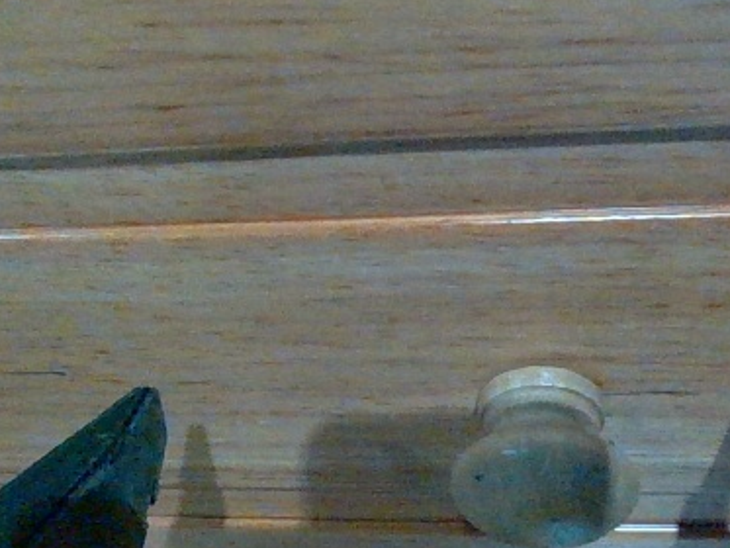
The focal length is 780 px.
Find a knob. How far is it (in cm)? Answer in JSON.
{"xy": [543, 468], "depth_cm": 10.7}
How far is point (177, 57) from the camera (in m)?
0.085
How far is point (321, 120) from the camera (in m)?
0.090
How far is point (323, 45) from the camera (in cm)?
8.3
